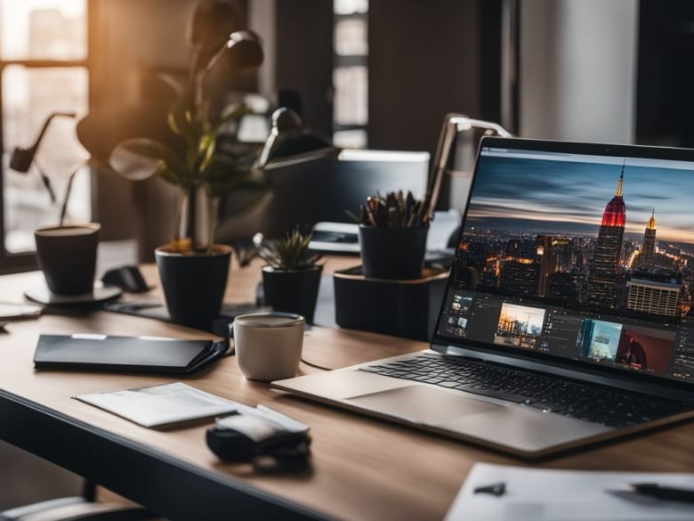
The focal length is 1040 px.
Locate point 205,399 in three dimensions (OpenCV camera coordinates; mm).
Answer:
(-163, 161, 1200)

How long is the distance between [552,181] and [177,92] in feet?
4.28

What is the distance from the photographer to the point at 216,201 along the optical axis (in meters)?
1.87

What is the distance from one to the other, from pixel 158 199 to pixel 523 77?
1631mm

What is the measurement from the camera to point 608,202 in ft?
4.23

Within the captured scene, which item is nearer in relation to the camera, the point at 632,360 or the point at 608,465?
the point at 608,465

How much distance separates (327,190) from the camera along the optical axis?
8.23 feet

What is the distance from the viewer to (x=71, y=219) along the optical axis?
3.99 m

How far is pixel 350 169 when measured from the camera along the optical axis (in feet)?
8.07

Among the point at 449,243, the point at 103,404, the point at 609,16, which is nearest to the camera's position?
the point at 103,404

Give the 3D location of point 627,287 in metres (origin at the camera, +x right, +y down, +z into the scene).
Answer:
(0.34, 0.03, 1.26)

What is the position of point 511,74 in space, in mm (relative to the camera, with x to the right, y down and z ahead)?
(683, -773, 4295)

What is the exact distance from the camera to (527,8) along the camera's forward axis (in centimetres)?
438

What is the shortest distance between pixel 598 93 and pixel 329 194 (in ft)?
6.80

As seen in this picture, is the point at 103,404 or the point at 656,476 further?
the point at 103,404

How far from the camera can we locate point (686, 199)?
124cm

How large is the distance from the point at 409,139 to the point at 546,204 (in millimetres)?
3044

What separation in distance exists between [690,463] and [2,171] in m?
3.08

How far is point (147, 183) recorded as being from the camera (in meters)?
4.08

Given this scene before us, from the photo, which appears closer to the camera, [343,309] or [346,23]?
[343,309]

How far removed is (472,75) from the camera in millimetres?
4289

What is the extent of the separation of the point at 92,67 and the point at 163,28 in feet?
1.02

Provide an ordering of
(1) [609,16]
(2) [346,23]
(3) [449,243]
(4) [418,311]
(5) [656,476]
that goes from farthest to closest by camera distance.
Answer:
1. (2) [346,23]
2. (1) [609,16]
3. (3) [449,243]
4. (4) [418,311]
5. (5) [656,476]
